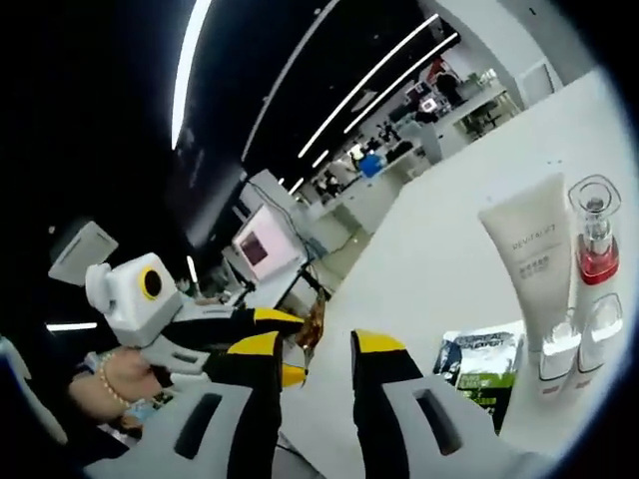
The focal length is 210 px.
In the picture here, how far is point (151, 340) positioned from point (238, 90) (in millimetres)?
2998

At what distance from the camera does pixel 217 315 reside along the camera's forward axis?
0.173 metres

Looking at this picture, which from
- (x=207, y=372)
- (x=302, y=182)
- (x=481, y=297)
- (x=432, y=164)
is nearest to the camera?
(x=207, y=372)

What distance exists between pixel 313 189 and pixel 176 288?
537.0 centimetres

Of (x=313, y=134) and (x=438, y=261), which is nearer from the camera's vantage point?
(x=438, y=261)

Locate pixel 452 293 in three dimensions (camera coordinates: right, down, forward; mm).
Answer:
(223, 87, 286)

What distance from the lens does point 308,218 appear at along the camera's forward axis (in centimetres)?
381.9

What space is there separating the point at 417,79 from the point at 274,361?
17.944 feet

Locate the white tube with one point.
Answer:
(532,260)

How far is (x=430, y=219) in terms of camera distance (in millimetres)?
552

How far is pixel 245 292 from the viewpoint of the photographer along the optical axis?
52.91 inches

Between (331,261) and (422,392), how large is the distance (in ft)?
11.884

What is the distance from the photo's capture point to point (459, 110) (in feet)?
6.143

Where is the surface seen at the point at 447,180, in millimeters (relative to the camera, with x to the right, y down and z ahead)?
(493, -227, 659)

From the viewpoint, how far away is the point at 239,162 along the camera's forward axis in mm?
521

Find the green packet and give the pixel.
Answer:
(483, 360)

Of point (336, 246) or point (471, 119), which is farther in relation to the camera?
point (336, 246)

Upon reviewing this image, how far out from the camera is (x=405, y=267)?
46.9cm

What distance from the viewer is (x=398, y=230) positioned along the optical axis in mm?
684
